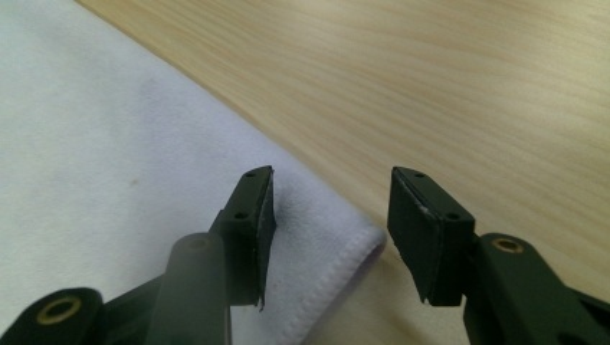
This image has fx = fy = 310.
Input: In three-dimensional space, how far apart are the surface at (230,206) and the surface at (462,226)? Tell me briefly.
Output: About 2.1 in.
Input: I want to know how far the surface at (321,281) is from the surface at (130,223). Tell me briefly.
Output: Just about 3.1 in.
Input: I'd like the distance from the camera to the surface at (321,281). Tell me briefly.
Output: About 3.6 in from the camera.
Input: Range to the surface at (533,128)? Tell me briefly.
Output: Approximately 5.5 in.
